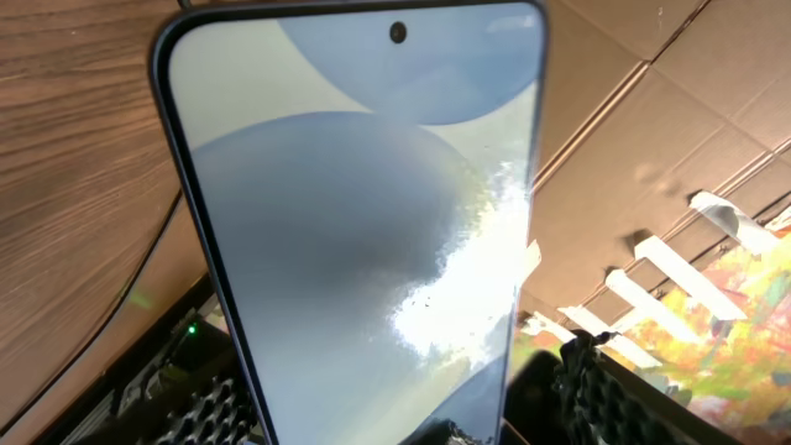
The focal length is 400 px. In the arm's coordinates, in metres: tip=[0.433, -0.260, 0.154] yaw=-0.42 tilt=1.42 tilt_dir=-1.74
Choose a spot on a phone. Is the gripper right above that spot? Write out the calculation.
Phone: at (350, 109)
Going straight down, the gripper lands at: (392, 365)
Error right in the picture ≈ 0.044 m, after correcting for the viewing angle (in raw pixels, the point is left of the landing spot)
Error up in the picture ≈ 0.021 m
Picture right, in the arm's axes = (cos(yaw), sin(yaw)) = (cos(-0.42), sin(-0.42)) = (0.913, -0.408)
Picture up, in the arm's axes = (-sin(yaw), cos(yaw)) = (0.408, 0.913)
Move = error right × picture right + error up × picture up = 0.044 × (0.913, -0.408) + 0.021 × (0.408, 0.913) = (0.049, 0.001) m
New position = tip + move = (0.433, -0.260) + (0.049, 0.001) = (0.482, -0.259) m
Length of the move = √(0.049² + 0.001²) = 0.049 m
Lined up (within 0.02 m)? 0.049 ≥ 0.02, so no
